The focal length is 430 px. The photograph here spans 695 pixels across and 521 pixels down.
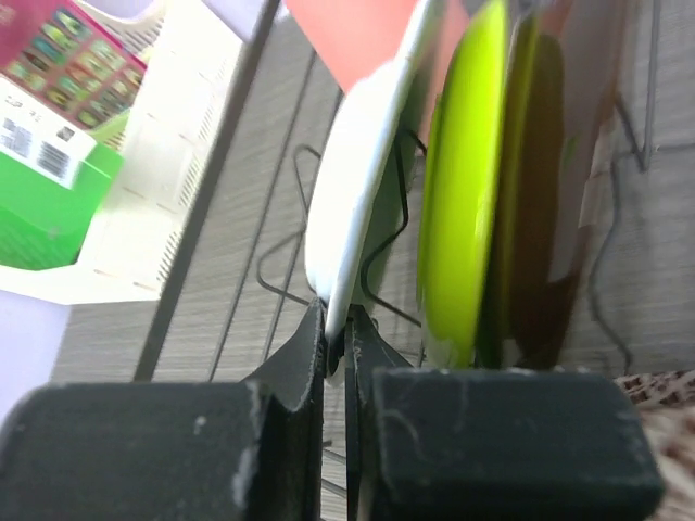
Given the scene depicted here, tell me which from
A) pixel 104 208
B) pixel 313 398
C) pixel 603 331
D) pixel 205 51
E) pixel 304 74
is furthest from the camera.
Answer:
pixel 205 51

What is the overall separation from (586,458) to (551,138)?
0.090 metres

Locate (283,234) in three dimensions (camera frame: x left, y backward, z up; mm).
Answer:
(53, -349, 23)

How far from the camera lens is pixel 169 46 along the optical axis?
42.9 cm

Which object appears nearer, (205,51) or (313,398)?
(313,398)

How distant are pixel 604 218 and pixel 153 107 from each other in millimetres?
395

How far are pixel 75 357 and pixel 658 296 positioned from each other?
1.817ft

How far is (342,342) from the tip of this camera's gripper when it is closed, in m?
0.030

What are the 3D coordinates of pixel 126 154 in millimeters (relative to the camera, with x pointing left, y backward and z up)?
(202, -384, 98)

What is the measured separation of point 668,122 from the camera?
20.7cm

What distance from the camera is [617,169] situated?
0.700 ft

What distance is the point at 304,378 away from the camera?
0.275 feet

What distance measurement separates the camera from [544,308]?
0.356 ft

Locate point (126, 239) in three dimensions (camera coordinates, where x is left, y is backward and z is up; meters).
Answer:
(0.200, -0.381, 0.021)

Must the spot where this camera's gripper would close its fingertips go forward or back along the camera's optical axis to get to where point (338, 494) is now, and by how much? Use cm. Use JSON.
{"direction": "forward", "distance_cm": 9.3}

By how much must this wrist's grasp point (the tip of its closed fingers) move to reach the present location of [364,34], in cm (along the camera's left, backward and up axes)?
(-1.1, -4.5, 12.3)

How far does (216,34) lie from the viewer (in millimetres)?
482

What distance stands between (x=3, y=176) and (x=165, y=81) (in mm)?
167

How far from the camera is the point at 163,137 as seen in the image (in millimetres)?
417

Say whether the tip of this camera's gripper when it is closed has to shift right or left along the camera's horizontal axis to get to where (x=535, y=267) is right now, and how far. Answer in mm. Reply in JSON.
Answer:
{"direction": "right", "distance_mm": 50}

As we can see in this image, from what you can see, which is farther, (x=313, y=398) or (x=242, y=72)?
(x=242, y=72)

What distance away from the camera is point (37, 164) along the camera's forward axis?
32.4 centimetres

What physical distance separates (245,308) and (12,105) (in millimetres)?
217

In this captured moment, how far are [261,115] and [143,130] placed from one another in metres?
0.112

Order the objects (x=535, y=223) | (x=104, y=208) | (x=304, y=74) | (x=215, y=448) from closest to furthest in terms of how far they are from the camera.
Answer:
(x=215, y=448) → (x=535, y=223) → (x=104, y=208) → (x=304, y=74)

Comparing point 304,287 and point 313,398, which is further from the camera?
point 304,287

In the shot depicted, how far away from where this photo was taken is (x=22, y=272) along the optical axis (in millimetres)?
410
